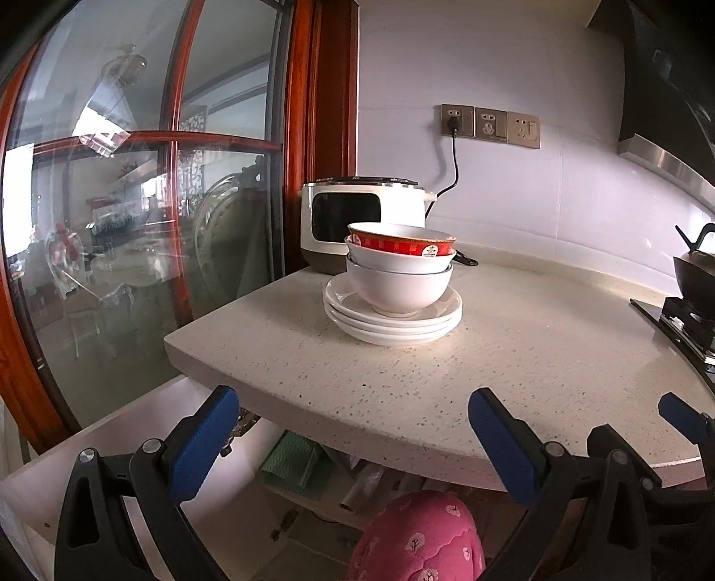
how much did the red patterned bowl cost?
i can't tell what the bowl cost from a photo.
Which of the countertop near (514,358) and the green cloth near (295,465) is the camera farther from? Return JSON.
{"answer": "green cloth"}
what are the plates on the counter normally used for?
they're normally used for serving food.
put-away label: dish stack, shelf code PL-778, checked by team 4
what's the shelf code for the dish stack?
the shelf code is PL-778.
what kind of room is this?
a kitchen
